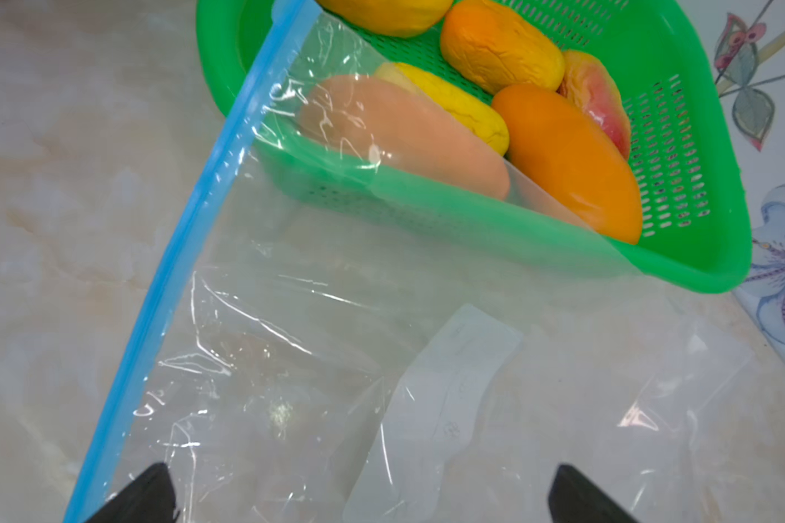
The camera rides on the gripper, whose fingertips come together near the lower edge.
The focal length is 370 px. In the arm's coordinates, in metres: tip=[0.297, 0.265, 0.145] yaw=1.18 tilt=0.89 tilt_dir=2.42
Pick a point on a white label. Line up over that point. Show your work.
White label: at (430, 419)
Where the gripper would land: (282, 457)
Error right in the image ≈ 0.095 m
Error up in the image ≈ 0.021 m
Image right, in the arm's axes = (cos(yaw), sin(yaw)) = (cos(1.18), sin(1.18)) = (0.381, 0.925)
Image up, in the arm's axes = (-sin(yaw), cos(yaw)) = (-0.925, 0.381)
Move = error right · image right + error up · image up = 0.095 · (0.381, 0.925) + 0.021 · (-0.925, 0.381) = (0.017, 0.096) m
Target = tip + move = (0.297, 0.265) + (0.017, 0.096) = (0.314, 0.361) m
Length of the move = √(0.017² + 0.096²) = 0.097 m
Already lined up (within 0.02 m)? 0.097 ≥ 0.02, so no
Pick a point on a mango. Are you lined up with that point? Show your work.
Mango: at (492, 46)
Where the gripper would land: (282, 457)
Error right in the image ≈ 0.130 m
Error up in the image ≈ 0.282 m
Image right, in the arm's axes = (cos(yaw), sin(yaw)) = (cos(1.18), sin(1.18)) = (0.381, 0.925)
Image up, in the arm's axes = (-sin(yaw), cos(yaw)) = (-0.925, 0.381)
Move = error right · image right + error up · image up = 0.130 · (0.381, 0.925) + 0.282 · (-0.925, 0.381) = (-0.211, 0.228) m
Target = tip + move = (0.297, 0.265) + (-0.211, 0.228) = (0.086, 0.493) m
Length of the move = √((-0.211)² + 0.228²) = 0.311 m
Lined up (within 0.02 m)? 0.311 ≥ 0.02, so no
